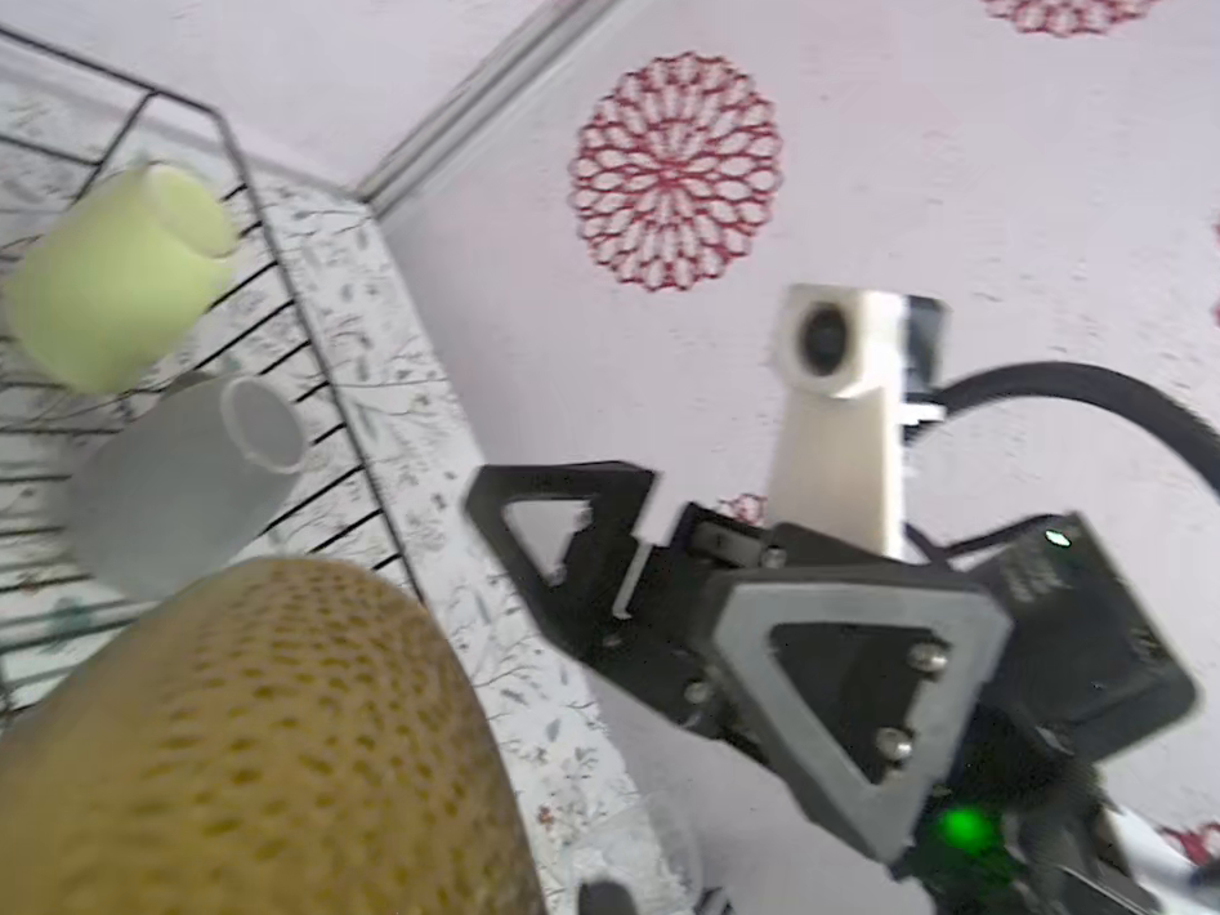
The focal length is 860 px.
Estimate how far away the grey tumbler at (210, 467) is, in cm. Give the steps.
Actual span ≈ 12.2 cm
Edge pixels: (82, 564), (292, 407)
Apparent span = √((292 − 82)² + (564 − 407)²) = 262 px
Distance from the camera = focal length × actual span / apparent span = 860 × 12.2 / 262 = 40.0 cm
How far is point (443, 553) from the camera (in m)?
0.705
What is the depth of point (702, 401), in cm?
80.3
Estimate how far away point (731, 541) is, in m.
0.298
